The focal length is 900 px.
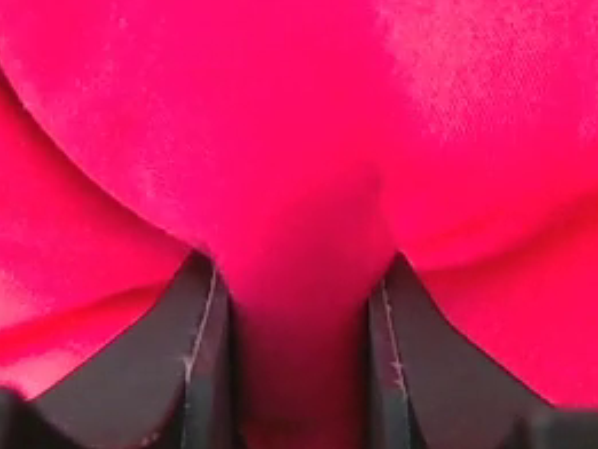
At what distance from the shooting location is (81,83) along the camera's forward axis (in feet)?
0.434

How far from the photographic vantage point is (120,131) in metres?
0.131

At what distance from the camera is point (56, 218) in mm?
137

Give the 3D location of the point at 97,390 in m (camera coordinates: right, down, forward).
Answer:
(-0.019, 0.016, 0.087)

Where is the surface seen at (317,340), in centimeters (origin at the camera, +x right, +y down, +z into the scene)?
(0.3, 1.6, 12.6)

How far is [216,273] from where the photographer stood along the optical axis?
124mm

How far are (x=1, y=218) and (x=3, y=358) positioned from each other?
0.95 inches

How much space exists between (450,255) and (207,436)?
0.243ft

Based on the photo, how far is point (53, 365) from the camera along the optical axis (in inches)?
5.58

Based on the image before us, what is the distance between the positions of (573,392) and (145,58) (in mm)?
81

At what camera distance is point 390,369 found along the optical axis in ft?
0.306

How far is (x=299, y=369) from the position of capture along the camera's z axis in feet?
0.415

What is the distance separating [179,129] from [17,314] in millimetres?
41

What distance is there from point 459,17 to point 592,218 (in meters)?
0.038

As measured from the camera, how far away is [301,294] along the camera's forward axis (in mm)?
125

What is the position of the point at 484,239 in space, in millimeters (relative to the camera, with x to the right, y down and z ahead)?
(29, 2, 140)

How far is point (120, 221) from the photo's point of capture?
5.41 inches

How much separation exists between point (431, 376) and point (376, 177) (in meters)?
0.048
